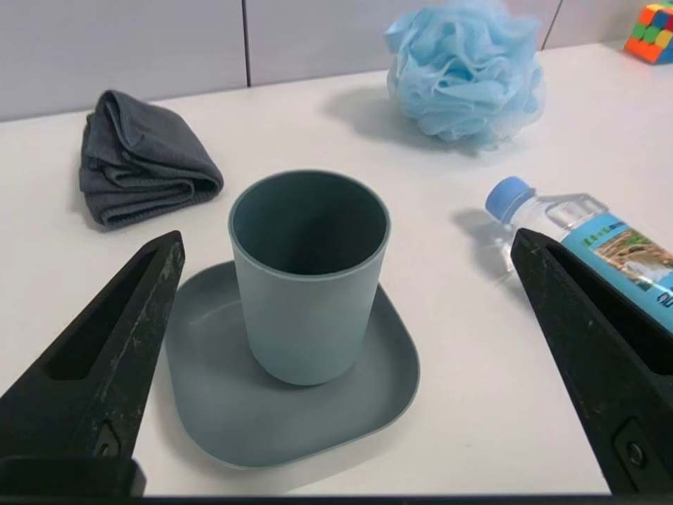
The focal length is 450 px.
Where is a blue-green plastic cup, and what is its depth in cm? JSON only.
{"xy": [310, 315], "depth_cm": 19.6}
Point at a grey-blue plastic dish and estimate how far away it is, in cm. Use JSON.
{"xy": [296, 442], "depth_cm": 23.5}
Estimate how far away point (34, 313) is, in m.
0.29
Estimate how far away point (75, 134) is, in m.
0.43
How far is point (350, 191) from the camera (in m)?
0.22
